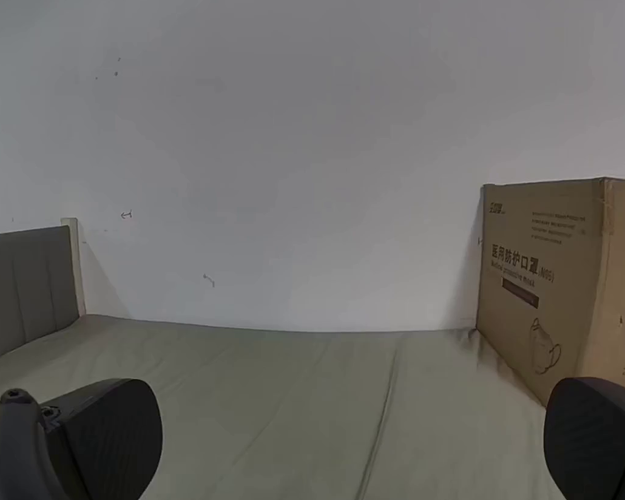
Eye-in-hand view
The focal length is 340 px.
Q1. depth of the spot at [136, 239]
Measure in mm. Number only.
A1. 1165

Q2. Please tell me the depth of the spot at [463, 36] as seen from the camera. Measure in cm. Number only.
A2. 94.7

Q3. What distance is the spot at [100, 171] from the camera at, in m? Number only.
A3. 1.144

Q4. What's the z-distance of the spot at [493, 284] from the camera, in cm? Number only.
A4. 95.3

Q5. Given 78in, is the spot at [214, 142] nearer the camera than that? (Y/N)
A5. Y

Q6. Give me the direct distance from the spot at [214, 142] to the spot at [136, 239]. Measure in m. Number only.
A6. 0.457

